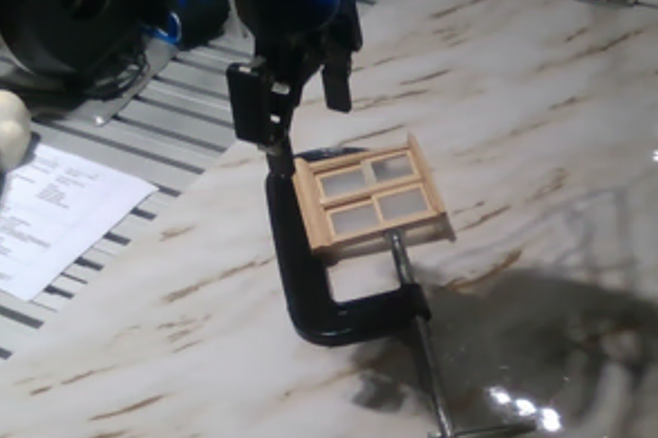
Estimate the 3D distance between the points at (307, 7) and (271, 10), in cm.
2.5
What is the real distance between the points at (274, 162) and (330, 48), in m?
0.096
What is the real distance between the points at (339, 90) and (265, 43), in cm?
12.1
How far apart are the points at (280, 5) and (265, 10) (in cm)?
1.3
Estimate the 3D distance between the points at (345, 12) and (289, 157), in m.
0.123
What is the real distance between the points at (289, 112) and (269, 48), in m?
0.053
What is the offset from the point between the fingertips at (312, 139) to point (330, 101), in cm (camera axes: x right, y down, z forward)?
1.2, -3.7, 2.3
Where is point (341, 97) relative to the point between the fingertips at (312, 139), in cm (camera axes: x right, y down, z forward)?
2.2, -3.8, 1.4
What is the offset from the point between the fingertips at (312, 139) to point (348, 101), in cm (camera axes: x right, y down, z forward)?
2.8, -3.4, 1.4
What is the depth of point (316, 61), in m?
0.788
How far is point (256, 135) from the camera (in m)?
0.759
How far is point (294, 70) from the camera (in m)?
0.760
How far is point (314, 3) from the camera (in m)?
0.719
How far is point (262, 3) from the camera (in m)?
0.711
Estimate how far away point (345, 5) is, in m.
0.802
